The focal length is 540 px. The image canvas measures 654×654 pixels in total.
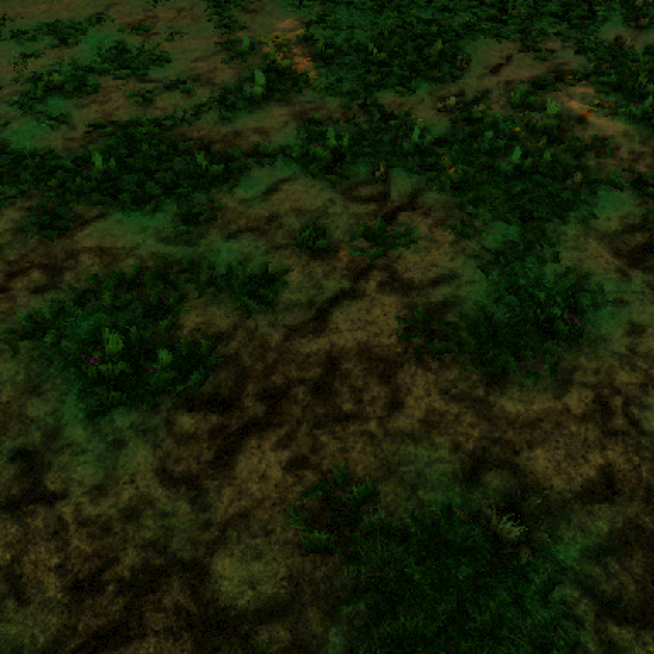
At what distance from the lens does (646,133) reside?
9338 millimetres

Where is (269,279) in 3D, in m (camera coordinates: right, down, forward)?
(-0.78, -0.68, 7.24)

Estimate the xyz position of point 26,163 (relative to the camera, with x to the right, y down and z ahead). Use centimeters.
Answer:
(-559, -305, 955)

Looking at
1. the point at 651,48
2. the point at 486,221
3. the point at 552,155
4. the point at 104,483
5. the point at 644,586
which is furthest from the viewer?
the point at 651,48

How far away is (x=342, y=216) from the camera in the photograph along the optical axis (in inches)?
325

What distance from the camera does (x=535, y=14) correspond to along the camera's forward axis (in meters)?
13.4

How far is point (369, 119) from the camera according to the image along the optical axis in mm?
10346

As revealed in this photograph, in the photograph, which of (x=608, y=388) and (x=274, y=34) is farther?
(x=274, y=34)

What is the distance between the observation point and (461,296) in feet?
23.0

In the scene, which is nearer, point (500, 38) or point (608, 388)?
point (608, 388)

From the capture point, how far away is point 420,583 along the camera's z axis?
15.9 ft

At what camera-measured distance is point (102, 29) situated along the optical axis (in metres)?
13.3

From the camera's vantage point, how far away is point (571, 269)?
7195mm

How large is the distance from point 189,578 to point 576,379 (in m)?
4.33

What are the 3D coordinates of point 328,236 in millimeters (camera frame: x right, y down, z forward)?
(17, -1337, 7712)

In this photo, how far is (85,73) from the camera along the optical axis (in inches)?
464

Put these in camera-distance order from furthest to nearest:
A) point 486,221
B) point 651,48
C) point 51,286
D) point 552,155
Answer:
point 651,48 → point 552,155 → point 486,221 → point 51,286

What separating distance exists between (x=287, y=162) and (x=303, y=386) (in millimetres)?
4805

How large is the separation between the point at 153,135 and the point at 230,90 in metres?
2.17

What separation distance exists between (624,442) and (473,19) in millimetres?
11958

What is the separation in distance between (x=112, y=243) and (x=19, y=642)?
5.07m

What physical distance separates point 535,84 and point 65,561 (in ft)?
37.9

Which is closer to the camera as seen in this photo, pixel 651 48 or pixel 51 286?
pixel 51 286
